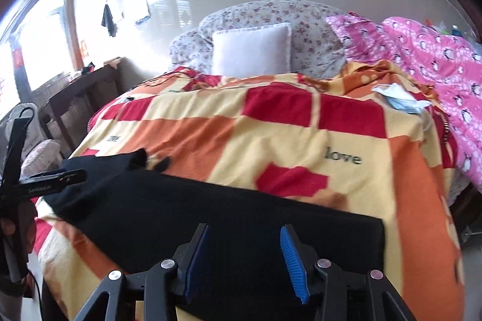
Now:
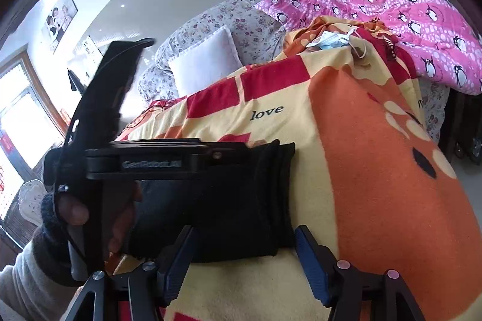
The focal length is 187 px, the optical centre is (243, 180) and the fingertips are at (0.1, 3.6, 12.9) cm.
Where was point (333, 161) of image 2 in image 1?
[406, 250]
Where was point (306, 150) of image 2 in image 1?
[386, 229]
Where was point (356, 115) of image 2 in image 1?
[426, 205]
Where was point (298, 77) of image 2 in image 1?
[378, 131]
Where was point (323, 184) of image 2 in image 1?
[397, 272]
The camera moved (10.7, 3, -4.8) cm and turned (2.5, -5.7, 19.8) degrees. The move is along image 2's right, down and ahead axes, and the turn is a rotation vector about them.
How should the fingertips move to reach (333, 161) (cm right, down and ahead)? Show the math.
Match in image 1: (406, 250)
Lens distortion: too large to triangulate
Depth by eye ≈ 15.0 cm
Right of the camera ≈ 7.8 cm
Down from the camera ≈ -1.7 cm
From the fingertips = (right, down, depth) - fingertips = (7.8, -1.7, 15.0) - (0.1, 3.6, 12.9) = (7.7, -5.3, 2.1) cm
Between the fingers? no
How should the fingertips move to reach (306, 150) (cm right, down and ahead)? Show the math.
Match in image 1: (386, 229)
Lens distortion: too large to triangulate
Depth by eye ≈ 17.6 cm
Right of the camera ≈ 6.2 cm
Down from the camera ≈ -2.9 cm
From the fingertips = (right, down, depth) - fingertips = (6.2, -2.9, 17.6) - (0.1, 3.6, 12.9) = (6.1, -6.5, 4.7) cm
Between the fingers? no
